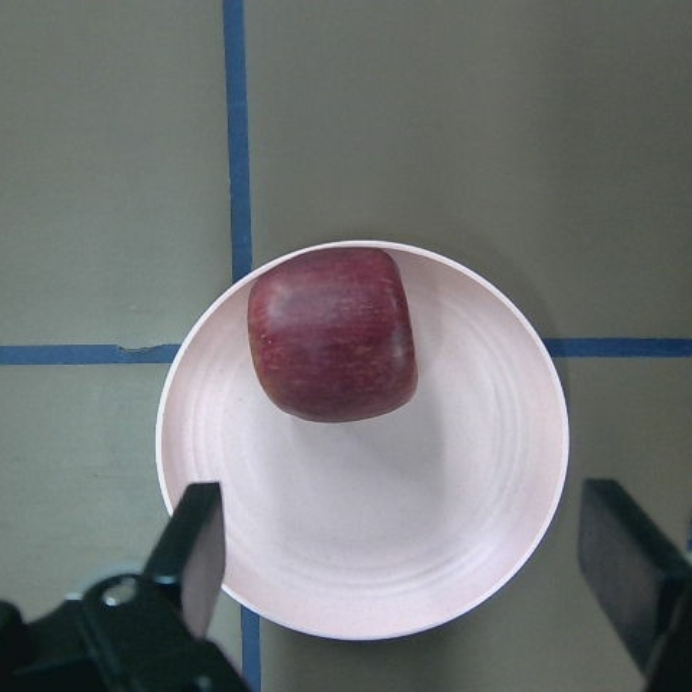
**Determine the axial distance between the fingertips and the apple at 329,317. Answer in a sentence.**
Projected onto the approach axis, the distance from the fingertips to the apple at 329,317 comes to 10.7 centimetres.

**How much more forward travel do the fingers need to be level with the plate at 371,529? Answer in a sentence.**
The approach depth from the fingertips to the plate at 371,529 is about 17.3 centimetres.

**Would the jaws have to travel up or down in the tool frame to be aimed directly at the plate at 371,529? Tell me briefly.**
You'd move down.

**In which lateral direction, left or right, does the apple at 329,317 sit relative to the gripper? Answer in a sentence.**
With respect to the fingers, the apple at 329,317 is located on the left.

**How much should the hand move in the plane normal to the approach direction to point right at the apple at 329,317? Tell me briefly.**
Move the gripper 2.3 centimetres left and 2.7 centimetres up.

